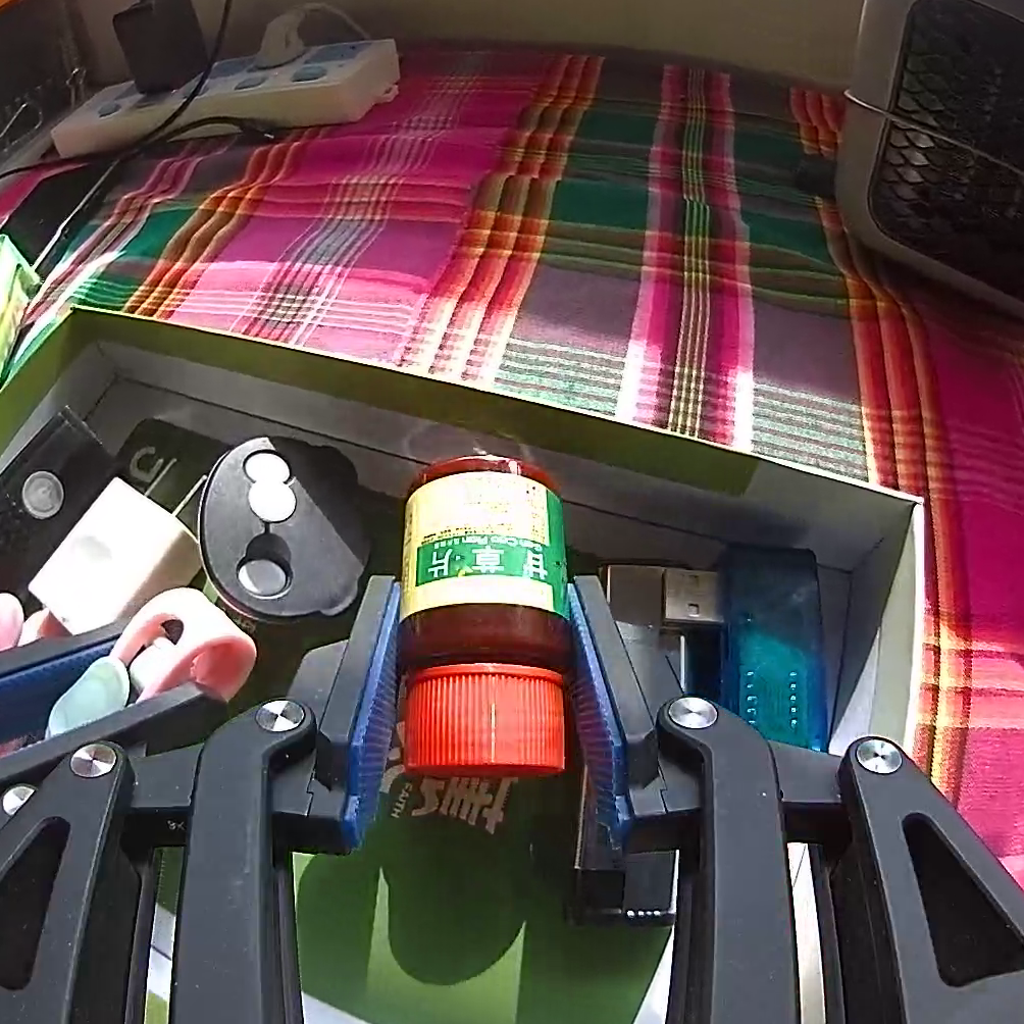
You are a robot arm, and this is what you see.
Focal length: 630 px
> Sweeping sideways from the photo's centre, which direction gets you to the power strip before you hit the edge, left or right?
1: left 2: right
1
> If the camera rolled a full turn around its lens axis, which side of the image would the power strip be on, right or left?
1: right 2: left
2
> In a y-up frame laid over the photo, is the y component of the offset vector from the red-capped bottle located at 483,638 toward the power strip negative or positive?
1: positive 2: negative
1
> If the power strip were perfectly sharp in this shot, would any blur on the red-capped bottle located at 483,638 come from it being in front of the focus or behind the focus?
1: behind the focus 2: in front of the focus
2
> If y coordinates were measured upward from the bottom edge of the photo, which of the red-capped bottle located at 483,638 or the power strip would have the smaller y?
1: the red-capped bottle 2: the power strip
1
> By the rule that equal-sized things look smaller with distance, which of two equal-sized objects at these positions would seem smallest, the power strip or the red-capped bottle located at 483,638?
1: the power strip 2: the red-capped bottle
1
